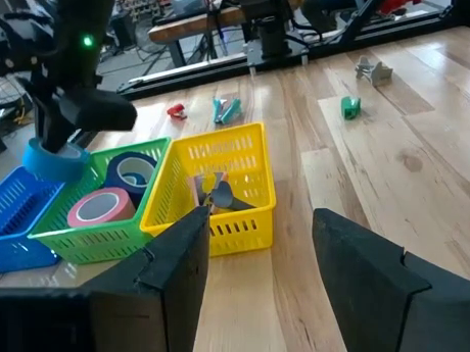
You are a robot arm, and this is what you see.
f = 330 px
Could you work out how far sideways the hand has to go to line up with the dark blue roll at (131, 172)?
Options: left by 13 centimeters | right by 13 centimeters
left by 13 centimeters
What lateral and vertical jog brings the TCP onto the line toward the green basket at (72, 235)?
Options: left by 15 centimeters / down by 10 centimeters | left by 15 centimeters / up by 10 centimeters | right by 15 centimeters / down by 10 centimeters | right by 15 centimeters / up by 10 centimeters
left by 15 centimeters / down by 10 centimeters
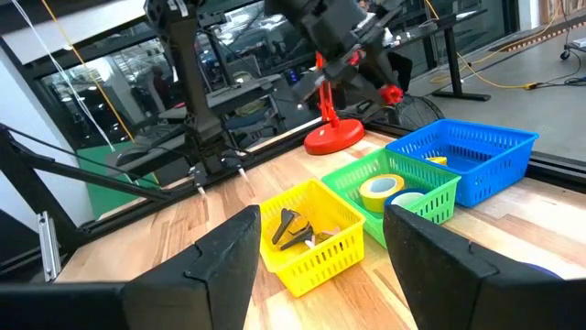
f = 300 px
What lateral and vertical jog brings the TCP onto the line toward the dark stapler at (303, 236)?
Options: left by 0 centimeters / up by 17 centimeters | left by 0 centimeters / down by 17 centimeters
left by 0 centimeters / down by 17 centimeters
